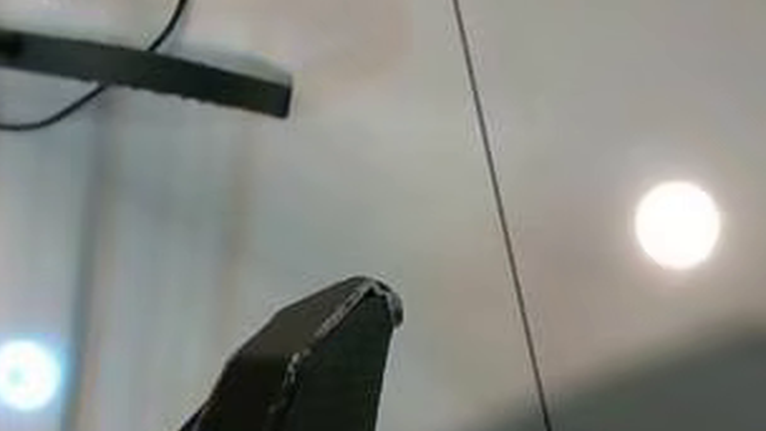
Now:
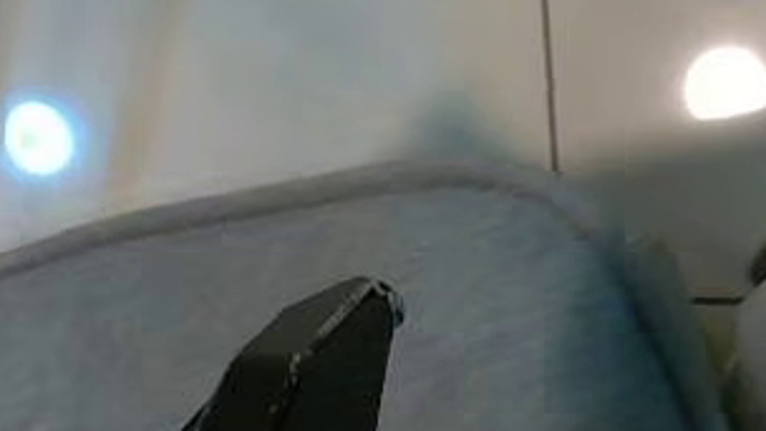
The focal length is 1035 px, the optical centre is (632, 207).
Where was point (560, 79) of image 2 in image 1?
[532, 327]
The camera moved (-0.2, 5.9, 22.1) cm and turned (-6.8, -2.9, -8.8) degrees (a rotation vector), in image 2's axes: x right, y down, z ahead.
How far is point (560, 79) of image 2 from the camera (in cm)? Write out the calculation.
Match in image 1: (532, 327)
Lens distortion: small
Without the rotation = (532, 327) rotated by (6.8, 2.9, 8.8) degrees = (577, 191)
Shift in y = 191 - 79 = 112 px
Pixels from centre = 191 - 207 = -16 px
Depth = (focal length * move down - pixels from centre * move ahead) / shift = (1035 * 5.9 - (-16) * 22.1) / 112 = (6106.5 - (-353.6)) / 112 = 6460.1 / 112 = 57.7 cm
